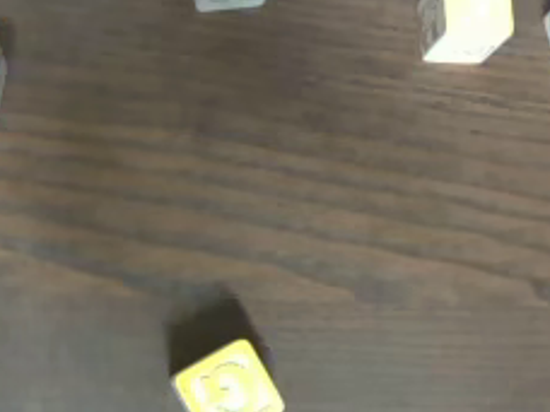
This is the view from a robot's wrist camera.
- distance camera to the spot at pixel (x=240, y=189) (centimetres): 32
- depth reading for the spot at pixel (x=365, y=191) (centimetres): 33
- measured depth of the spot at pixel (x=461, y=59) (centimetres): 35
